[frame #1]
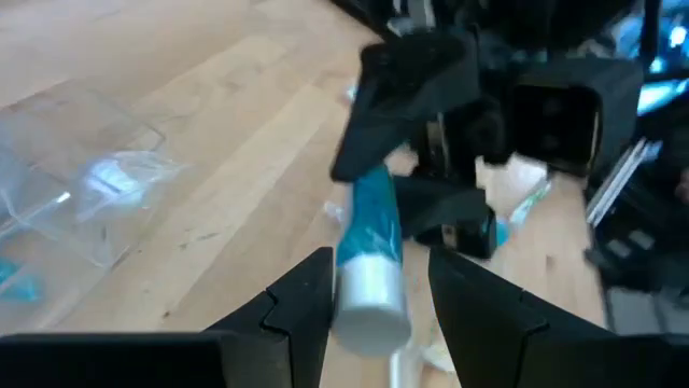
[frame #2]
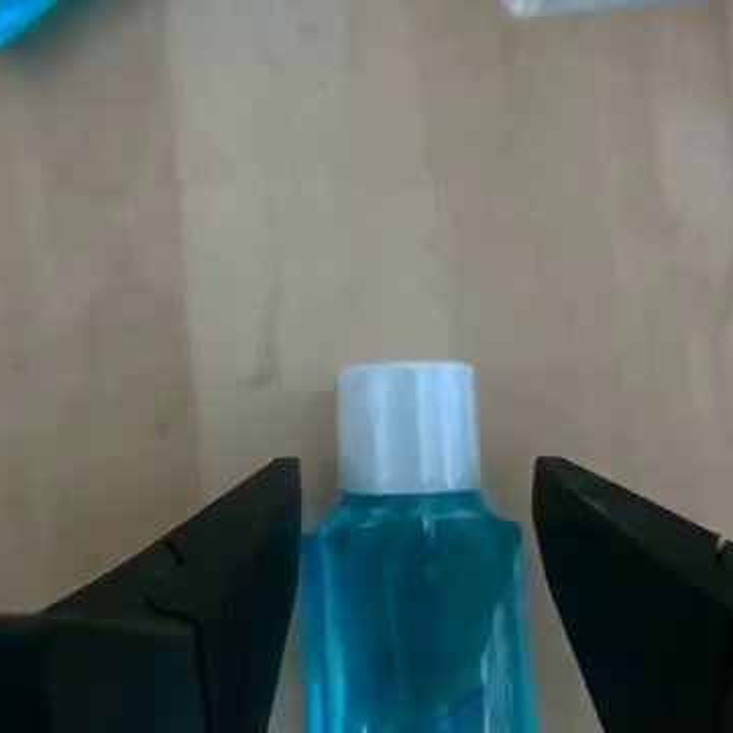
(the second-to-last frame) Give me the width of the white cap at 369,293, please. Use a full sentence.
The breadth of the white cap at 369,293 is about 2cm.
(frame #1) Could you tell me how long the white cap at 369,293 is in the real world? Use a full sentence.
The object referred to as the white cap at 369,293 is roughly 3cm long.
